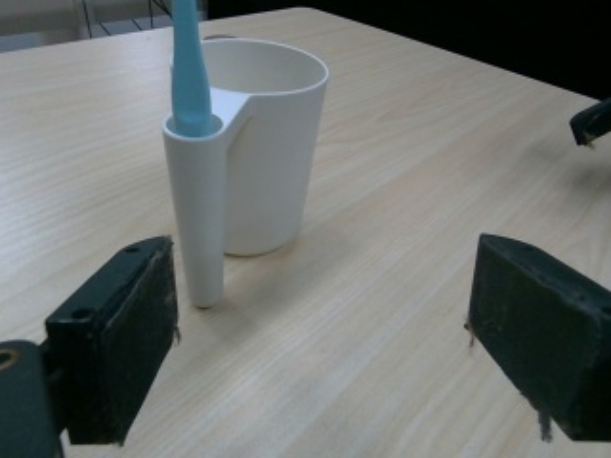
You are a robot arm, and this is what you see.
The estimated depth of the surface at [90, 105] from the camera is 34.7 cm.
With the toothbrush @ [186, 67] set to zero depth, the surface at [18, 165] sits at 15.0 cm.
Measured from the camera, the surface at [220, 21] is 56.1 cm away.
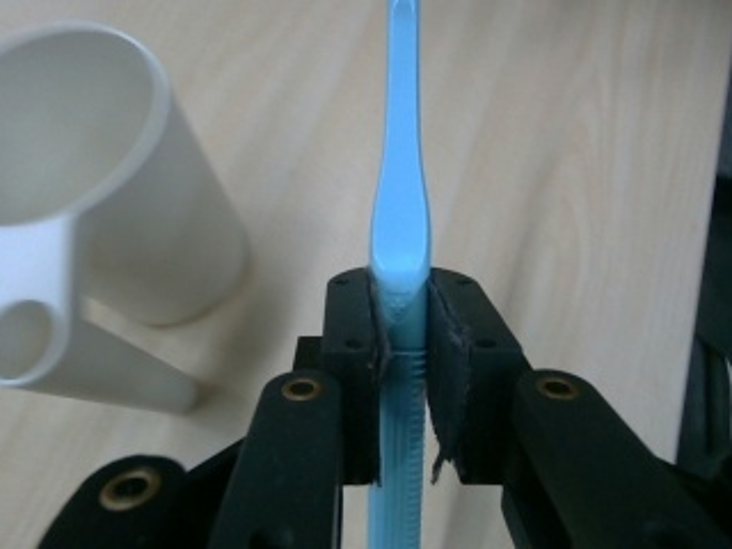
The estimated depth of the light blue toothbrush @ [399, 218] from the camera is 9.3 cm.
Measured from the camera, the surface at [705, 428] is 27.6 cm away.
